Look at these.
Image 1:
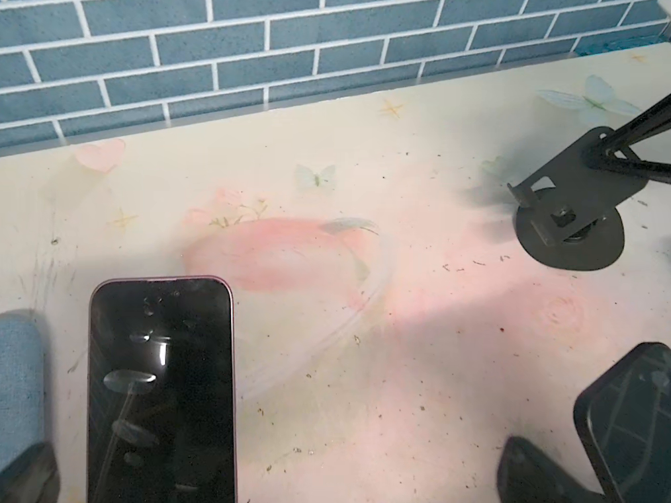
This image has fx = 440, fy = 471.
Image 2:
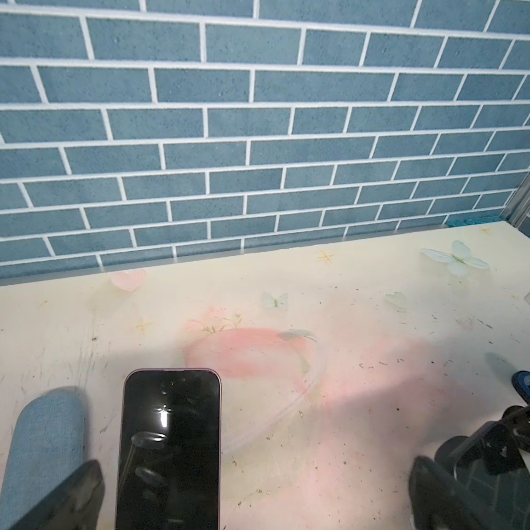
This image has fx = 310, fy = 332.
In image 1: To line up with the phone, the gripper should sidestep left.
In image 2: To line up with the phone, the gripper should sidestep left.
